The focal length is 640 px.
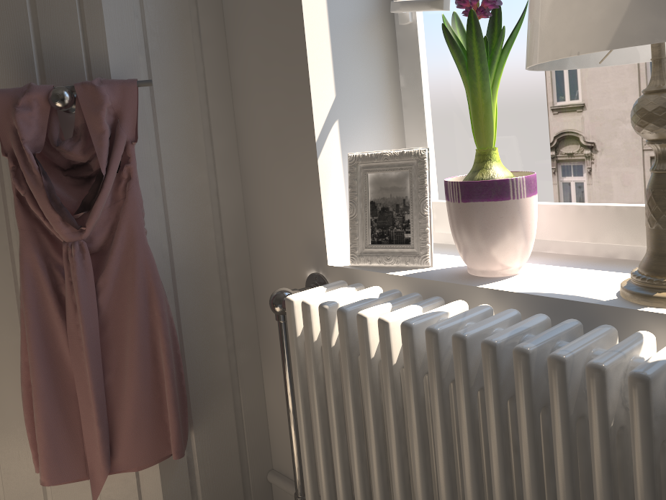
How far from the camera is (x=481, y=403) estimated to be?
909mm

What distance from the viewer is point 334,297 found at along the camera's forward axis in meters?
1.15

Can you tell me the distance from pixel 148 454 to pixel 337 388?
525 mm

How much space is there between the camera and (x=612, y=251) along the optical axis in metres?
1.13

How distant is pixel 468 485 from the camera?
0.91 m

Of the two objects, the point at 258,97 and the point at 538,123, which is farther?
the point at 258,97

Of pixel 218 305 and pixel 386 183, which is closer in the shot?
pixel 386 183

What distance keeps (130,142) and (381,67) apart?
558mm

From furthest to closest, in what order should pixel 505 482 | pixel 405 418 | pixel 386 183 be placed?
pixel 386 183 → pixel 405 418 → pixel 505 482

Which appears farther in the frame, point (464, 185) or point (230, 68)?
point (230, 68)

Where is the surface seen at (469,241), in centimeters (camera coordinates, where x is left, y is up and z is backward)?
(-23, 1, -107)

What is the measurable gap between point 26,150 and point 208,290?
0.49 metres

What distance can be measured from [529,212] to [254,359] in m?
0.80

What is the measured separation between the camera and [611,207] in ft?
3.56

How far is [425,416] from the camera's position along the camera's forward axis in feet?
3.17

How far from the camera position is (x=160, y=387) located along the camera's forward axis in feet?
4.54

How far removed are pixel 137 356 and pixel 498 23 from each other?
97 cm

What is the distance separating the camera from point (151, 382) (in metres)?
1.37

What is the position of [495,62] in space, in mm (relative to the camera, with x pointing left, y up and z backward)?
(-270, 310, -1026)

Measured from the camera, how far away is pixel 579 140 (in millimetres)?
1113

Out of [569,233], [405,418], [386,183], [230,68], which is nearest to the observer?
[405,418]

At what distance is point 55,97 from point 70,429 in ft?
2.22

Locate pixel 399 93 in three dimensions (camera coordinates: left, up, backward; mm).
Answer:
(-150, 354, -1412)
